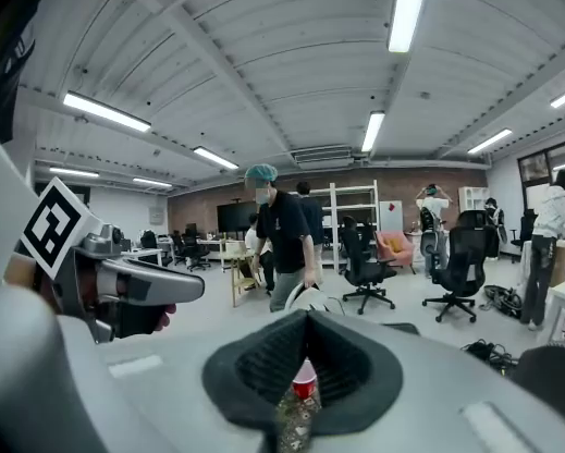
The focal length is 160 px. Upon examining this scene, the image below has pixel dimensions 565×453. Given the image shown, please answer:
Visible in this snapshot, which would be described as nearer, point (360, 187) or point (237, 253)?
point (237, 253)

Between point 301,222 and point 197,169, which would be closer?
point 301,222

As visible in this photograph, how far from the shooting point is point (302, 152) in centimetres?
367.3

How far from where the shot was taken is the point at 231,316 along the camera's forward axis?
195.9cm

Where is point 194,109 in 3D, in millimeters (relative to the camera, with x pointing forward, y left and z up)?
(2125, 1409, 1781)

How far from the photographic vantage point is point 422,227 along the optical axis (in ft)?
7.337

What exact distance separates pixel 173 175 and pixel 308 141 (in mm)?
4445

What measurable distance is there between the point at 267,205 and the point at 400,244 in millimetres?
3007

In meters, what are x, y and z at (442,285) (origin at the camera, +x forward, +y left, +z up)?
(1.149, -1.617, -0.619)

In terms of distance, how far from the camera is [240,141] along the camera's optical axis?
3.286m

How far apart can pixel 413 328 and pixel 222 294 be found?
2.797 meters

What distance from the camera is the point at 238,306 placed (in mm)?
2212

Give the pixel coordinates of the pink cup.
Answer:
(303, 384)

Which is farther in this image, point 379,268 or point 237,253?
point 237,253

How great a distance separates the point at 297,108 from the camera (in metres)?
2.277

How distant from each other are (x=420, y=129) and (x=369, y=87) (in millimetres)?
1665

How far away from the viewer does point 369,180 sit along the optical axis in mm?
3818

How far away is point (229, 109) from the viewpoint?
225.0cm
